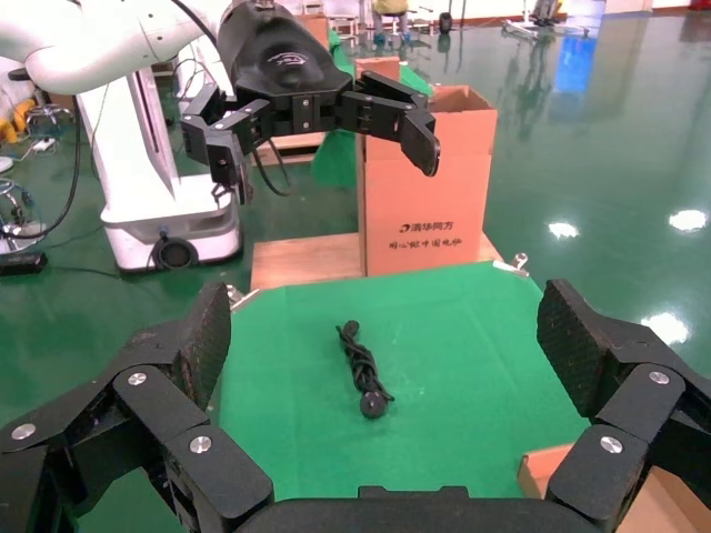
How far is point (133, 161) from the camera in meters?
2.077

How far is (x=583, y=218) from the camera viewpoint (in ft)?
7.619

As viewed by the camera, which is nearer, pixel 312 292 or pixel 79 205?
pixel 312 292

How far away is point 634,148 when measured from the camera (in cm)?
299.8

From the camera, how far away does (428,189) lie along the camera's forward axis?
5.161 feet

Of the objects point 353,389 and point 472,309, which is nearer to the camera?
point 353,389

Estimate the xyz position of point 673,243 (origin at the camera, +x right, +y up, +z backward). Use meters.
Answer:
(1.395, 0.100, -2.107)

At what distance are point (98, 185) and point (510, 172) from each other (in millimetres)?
2690

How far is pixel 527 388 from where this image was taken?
72.7 centimetres

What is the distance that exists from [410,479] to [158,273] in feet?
6.697

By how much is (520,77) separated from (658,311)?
323.3 cm

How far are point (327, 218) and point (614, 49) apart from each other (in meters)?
4.056

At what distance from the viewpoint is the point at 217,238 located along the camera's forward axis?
236.0 cm

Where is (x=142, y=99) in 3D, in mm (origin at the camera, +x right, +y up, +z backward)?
(-865, 680, -1968)

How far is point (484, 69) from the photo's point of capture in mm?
4630

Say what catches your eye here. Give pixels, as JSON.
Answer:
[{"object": "power cord", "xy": [361, 372]}]

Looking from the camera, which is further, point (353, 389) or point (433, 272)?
point (433, 272)

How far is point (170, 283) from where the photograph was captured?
7.523 ft
